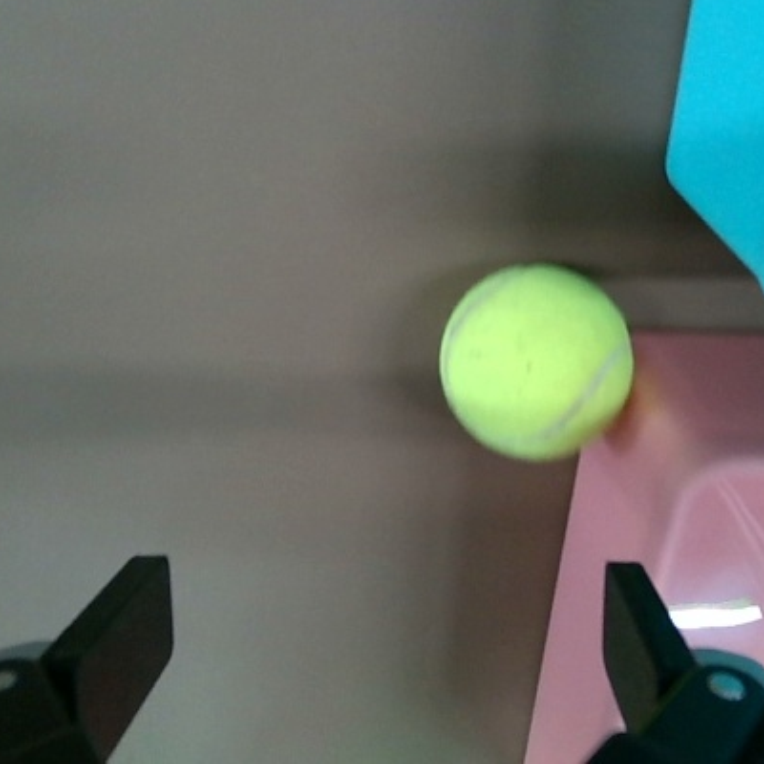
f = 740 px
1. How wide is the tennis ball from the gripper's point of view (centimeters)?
6.7 cm wide.
